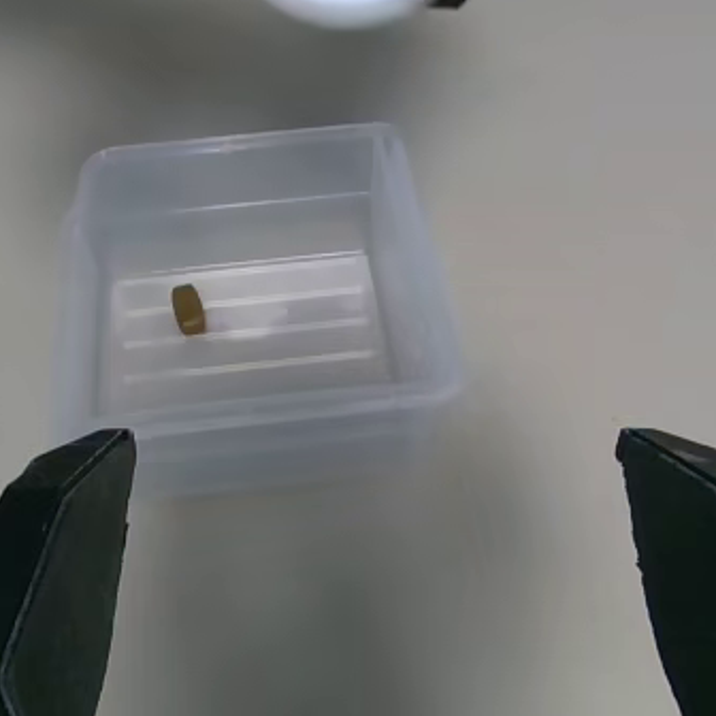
Judging from the image, how far is the medicine near (186, 303) from the box near (318, 373) (cm)? Reply in plain English. Answer: My estimate is 4.7 centimeters.
is the box thinner than 7 centimeters across Answer: no
